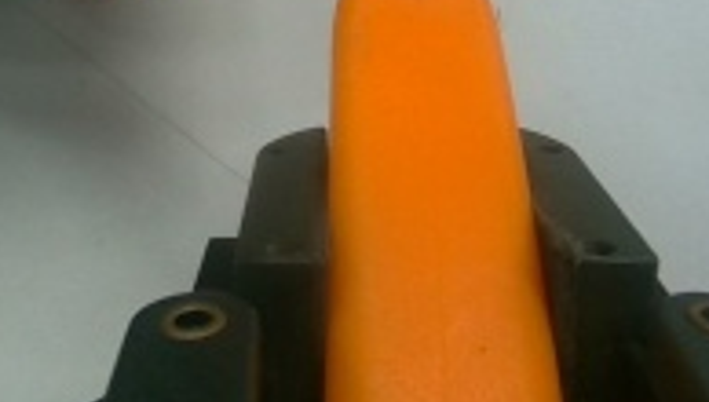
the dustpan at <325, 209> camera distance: no dustpan in this image
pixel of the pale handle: no pale handle visible
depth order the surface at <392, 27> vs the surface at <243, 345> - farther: the surface at <392, 27>
